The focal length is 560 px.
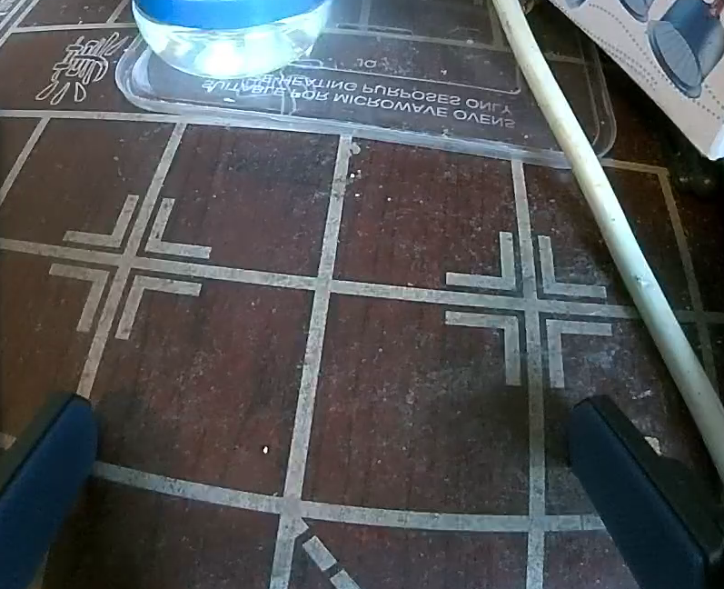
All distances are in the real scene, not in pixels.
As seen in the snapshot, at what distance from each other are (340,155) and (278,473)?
0.10 meters

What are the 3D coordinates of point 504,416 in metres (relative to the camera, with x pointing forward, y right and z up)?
(0.135, 0.036, -0.031)

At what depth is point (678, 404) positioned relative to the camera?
0.14 m

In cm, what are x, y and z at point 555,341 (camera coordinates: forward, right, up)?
(14.6, 5.3, -1.3)

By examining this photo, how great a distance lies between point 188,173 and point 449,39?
119 millimetres

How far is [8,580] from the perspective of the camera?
7.0 centimetres

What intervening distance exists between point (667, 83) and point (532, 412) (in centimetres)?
11.3

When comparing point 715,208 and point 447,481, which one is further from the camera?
point 715,208

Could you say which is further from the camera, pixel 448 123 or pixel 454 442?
pixel 448 123

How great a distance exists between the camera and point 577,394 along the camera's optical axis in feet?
0.46

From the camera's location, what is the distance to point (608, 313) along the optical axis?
0.15m

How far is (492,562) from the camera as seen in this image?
11.8 cm

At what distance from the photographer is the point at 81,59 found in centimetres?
19.5

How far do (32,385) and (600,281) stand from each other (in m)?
0.16

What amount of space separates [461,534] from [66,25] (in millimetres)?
255

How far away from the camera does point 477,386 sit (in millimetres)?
139

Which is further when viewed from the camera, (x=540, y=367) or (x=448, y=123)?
(x=448, y=123)

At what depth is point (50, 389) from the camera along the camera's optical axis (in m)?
0.13

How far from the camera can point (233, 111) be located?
0.18 metres

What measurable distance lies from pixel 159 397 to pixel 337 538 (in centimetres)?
5.5

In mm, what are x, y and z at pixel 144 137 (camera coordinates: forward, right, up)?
(174, -74, 52)
